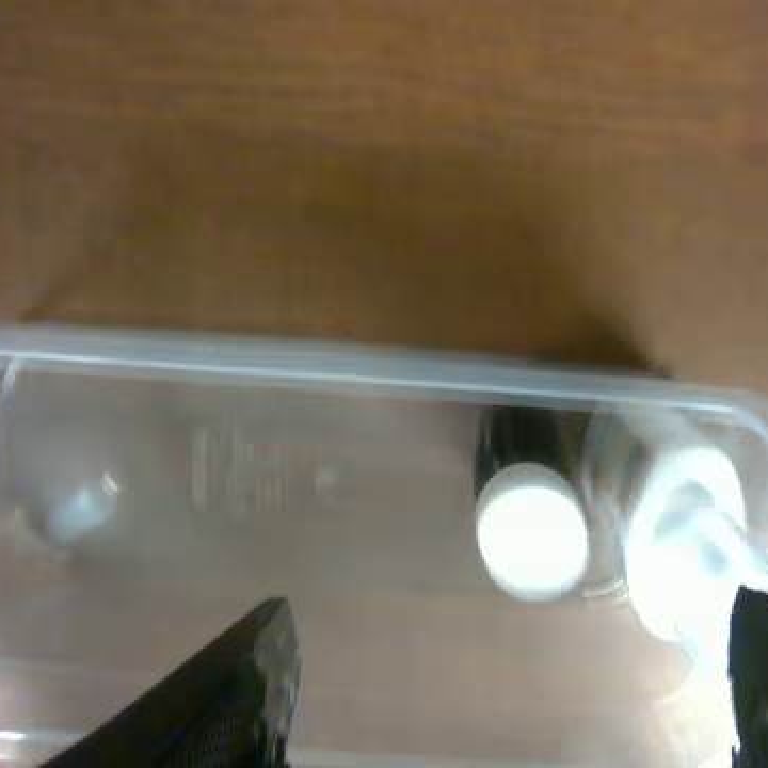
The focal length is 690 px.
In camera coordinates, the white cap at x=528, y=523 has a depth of 18.7 cm.
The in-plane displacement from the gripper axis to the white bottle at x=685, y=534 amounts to 5.4 cm right and 4.5 cm down.
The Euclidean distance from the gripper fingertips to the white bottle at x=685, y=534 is 10.8 cm.
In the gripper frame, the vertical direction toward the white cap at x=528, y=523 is down.
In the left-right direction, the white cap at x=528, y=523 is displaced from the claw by 1.1 cm right.
